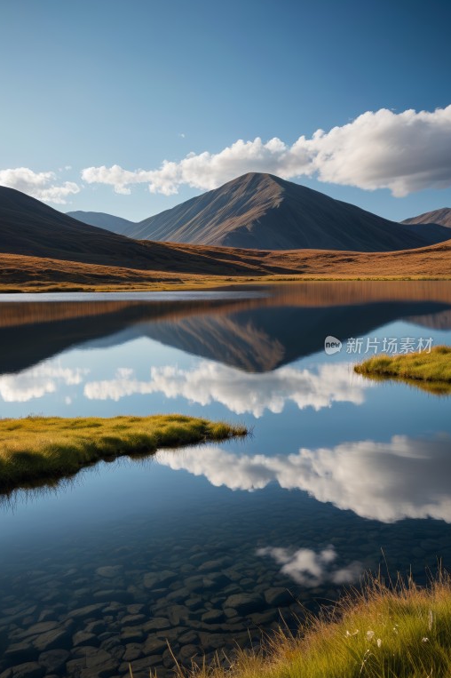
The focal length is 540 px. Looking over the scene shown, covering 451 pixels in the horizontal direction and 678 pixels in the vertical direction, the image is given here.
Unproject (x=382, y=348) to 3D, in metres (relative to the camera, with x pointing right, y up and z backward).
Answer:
(15.54, -1.00, -53.21)

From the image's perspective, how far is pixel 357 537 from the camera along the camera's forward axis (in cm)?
1408

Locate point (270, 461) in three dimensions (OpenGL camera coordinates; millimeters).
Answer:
(1756, -4809, -20987)

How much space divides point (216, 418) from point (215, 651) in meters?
19.2

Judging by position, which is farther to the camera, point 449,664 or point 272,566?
point 272,566

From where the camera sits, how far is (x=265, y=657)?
9.26 m

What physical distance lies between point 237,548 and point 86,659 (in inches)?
192

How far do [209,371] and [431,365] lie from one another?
17.4m

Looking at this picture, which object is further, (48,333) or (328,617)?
(48,333)

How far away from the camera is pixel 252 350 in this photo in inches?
2184

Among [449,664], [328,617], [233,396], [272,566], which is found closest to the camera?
[449,664]

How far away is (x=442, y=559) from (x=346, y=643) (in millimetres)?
6977

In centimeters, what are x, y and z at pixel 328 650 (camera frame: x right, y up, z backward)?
(144, -436, -747)

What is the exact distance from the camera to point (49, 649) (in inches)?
385

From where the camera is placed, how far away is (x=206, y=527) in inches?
585

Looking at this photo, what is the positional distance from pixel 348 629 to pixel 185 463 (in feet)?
43.1

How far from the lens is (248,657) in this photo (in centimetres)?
878

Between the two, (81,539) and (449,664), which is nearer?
(449,664)

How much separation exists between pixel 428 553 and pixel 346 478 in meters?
5.86

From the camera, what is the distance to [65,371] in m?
44.9

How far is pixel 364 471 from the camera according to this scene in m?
19.6

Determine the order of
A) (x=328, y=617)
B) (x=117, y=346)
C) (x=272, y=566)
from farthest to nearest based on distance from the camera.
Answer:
(x=117, y=346) → (x=272, y=566) → (x=328, y=617)

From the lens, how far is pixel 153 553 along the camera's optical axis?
1342 cm
